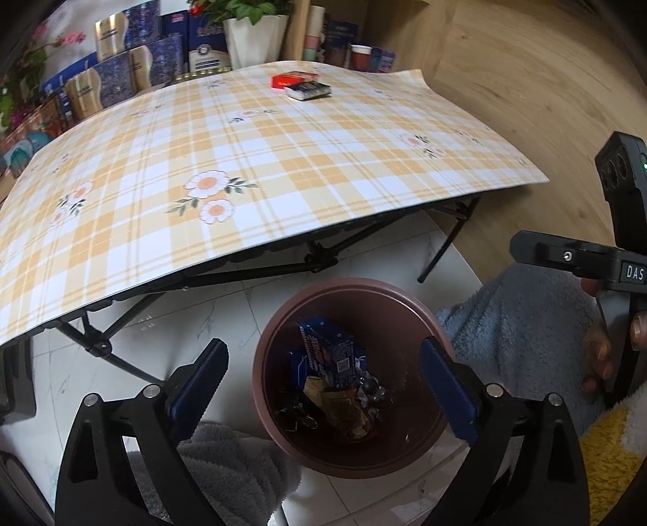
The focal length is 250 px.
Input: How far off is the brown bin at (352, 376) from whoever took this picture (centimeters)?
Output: 33.3cm
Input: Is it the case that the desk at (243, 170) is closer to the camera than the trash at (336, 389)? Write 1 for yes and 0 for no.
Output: 1
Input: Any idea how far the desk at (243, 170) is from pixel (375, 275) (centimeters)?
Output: 62.1cm
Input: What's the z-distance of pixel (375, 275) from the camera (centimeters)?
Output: 76.6cm
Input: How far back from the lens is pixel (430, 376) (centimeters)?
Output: 9.5cm
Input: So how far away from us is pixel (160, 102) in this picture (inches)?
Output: 12.4in
